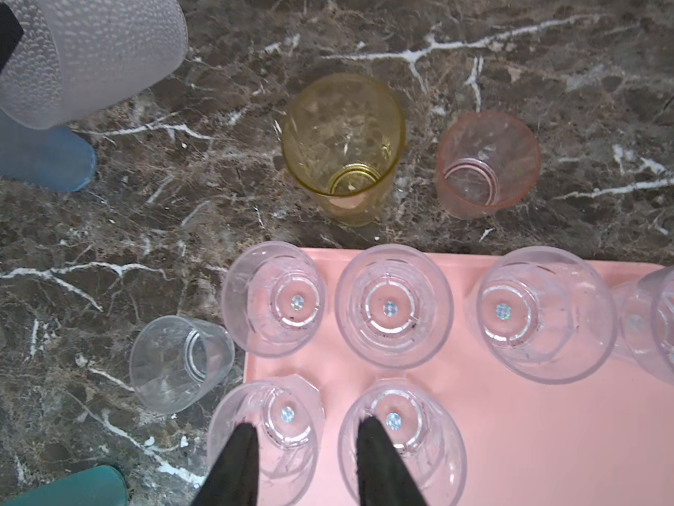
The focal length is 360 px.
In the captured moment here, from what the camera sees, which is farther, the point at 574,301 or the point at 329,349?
the point at 329,349

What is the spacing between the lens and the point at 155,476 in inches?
14.09

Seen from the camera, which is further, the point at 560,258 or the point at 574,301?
the point at 574,301

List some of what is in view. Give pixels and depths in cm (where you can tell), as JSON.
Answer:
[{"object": "amber glass", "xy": [342, 148]}, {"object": "salmon-pink tray", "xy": [569, 443], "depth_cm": 31.7}, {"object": "pink glass", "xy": [487, 172]}]

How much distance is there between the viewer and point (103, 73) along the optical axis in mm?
187

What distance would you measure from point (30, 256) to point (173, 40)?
1.183 ft

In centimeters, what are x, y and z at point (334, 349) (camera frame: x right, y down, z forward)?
(-0.4, 8.7, 35.0)

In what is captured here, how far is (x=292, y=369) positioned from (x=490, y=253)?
0.713ft

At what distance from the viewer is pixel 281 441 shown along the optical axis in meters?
0.34

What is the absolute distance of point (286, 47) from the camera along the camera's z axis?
406 millimetres

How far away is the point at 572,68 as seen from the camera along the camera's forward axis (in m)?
0.36

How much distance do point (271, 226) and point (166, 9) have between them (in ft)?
0.68

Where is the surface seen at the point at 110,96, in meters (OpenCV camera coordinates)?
(-0.137, -0.088, 0.200)

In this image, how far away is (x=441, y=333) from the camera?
26.2 centimetres

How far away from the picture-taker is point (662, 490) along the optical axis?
306 mm

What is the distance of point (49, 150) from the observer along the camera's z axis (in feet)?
1.15

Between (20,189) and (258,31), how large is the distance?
14.26 inches
